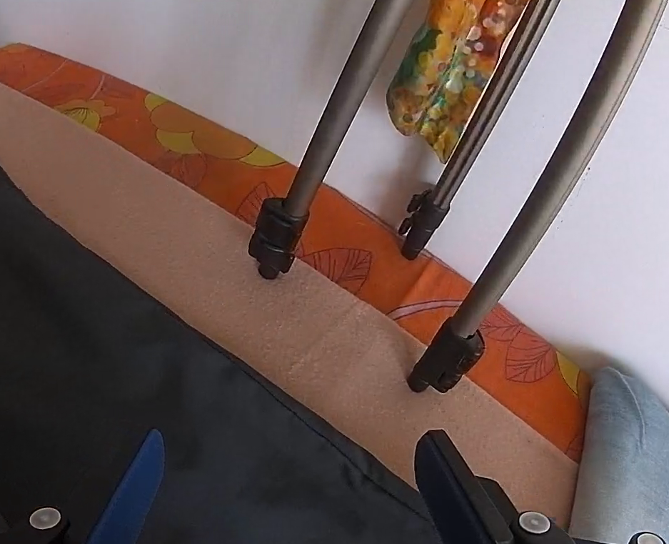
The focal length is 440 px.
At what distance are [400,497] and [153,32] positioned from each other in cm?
37.7

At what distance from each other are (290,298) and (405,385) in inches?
2.93

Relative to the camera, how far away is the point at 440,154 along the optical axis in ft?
0.804

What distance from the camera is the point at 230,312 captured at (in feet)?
0.699

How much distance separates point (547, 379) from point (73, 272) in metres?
0.282

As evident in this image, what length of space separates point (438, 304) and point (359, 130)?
0.123 m

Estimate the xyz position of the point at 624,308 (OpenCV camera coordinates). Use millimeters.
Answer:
(203, 20, 259)

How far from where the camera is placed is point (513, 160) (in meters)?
0.250

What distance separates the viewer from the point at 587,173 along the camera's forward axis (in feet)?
0.751

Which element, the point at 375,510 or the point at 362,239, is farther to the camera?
the point at 362,239

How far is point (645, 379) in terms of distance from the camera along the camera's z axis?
272 millimetres

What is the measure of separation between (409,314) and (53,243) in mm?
204

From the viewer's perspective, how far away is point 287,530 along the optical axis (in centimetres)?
14.3

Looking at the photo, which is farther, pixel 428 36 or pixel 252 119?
pixel 252 119

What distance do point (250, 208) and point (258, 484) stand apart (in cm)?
18.0

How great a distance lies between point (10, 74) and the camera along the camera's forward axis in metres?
0.325

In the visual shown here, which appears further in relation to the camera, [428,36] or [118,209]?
[118,209]

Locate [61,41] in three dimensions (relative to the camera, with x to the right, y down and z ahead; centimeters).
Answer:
(-27.9, -25.6, 35.8)

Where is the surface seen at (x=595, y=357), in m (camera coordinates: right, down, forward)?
(0.200, 0.059, 0.289)

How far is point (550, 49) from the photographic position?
0.654 ft

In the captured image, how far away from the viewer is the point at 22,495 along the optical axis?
12.4 centimetres

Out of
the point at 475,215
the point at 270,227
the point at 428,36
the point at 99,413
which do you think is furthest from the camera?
the point at 475,215

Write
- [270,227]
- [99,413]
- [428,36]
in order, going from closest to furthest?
[99,413]
[428,36]
[270,227]
